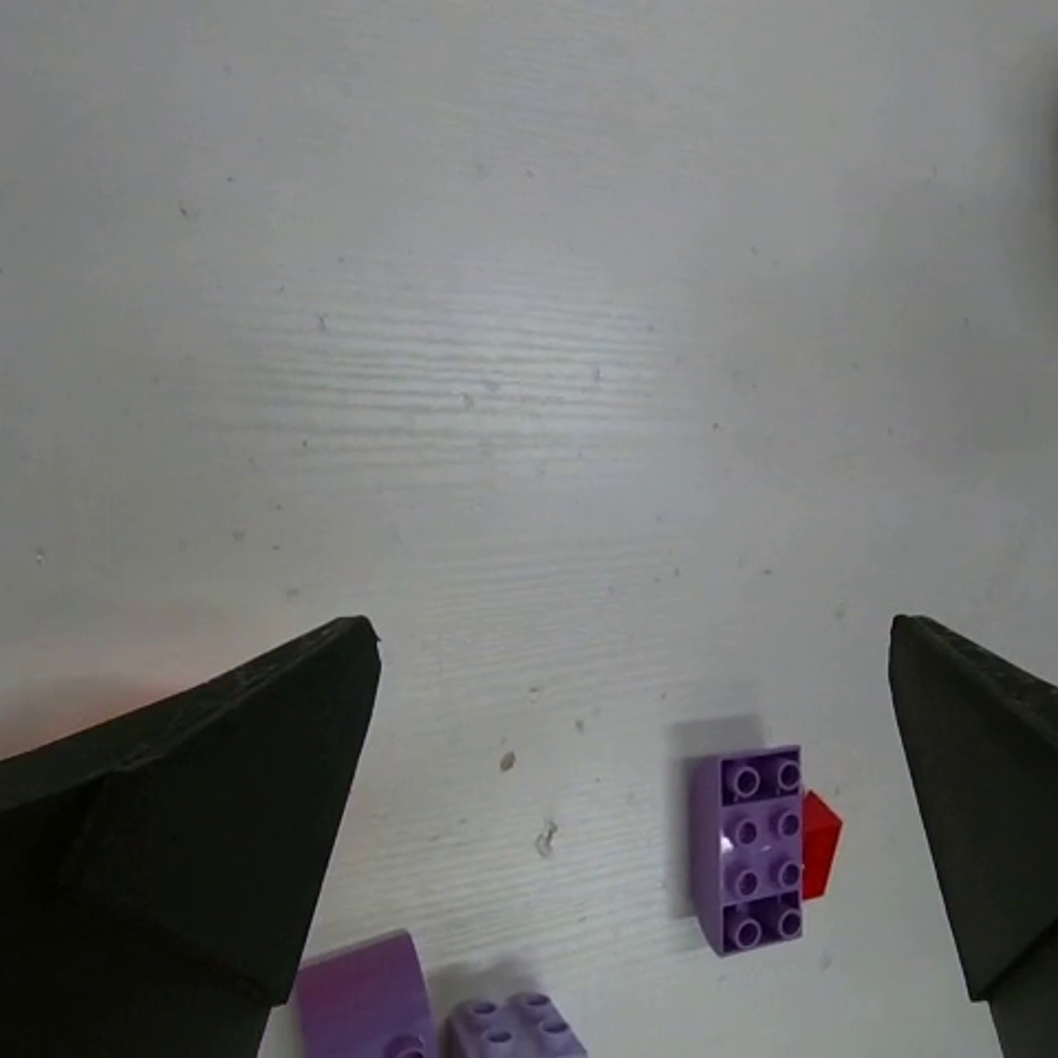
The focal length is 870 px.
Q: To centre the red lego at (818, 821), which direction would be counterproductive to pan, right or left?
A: left
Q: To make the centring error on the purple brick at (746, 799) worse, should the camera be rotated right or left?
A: left
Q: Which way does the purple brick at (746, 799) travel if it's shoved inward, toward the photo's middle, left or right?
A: left
